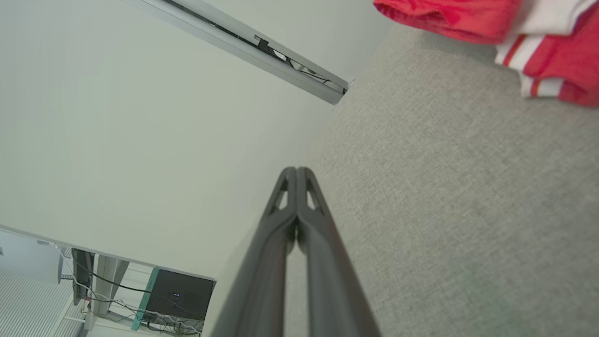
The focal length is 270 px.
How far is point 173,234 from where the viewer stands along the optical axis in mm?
1042

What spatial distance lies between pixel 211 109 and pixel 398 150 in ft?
1.995

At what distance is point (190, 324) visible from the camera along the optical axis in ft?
5.394

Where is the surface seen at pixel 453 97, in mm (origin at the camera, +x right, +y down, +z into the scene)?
(108, -50, 182)

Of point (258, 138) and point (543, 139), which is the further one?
point (258, 138)

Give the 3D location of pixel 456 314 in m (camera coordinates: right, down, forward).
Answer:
(0.080, 0.075, 0.134)

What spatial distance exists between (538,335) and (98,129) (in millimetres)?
938

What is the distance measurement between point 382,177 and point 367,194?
0.020 meters

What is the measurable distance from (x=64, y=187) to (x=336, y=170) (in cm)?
100.8

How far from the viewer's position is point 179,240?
1.065 metres

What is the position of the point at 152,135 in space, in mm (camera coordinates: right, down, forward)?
(-421, -97, 757)

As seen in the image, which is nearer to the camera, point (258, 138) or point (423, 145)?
point (423, 145)

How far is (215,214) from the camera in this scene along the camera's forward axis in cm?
97.3

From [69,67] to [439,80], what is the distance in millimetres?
818

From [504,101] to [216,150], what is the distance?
74.6 cm

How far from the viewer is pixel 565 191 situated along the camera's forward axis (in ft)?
0.363

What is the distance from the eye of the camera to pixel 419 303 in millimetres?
154

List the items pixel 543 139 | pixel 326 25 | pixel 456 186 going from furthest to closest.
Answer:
1. pixel 326 25
2. pixel 456 186
3. pixel 543 139

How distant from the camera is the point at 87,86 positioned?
2.162 feet

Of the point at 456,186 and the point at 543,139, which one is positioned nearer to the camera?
the point at 543,139

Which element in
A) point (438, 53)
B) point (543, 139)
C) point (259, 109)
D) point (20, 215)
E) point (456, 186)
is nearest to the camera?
point (543, 139)

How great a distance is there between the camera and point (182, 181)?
869 millimetres

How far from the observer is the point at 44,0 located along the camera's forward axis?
53.6cm
